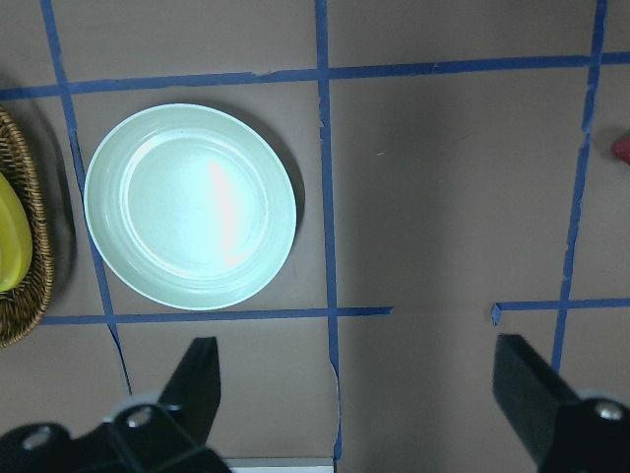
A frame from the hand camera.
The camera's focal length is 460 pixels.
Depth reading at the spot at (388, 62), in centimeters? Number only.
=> 41
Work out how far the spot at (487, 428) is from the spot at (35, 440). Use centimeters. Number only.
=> 54
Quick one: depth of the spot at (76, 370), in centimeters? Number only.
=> 52
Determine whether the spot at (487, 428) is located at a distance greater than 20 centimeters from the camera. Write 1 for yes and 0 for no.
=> 1
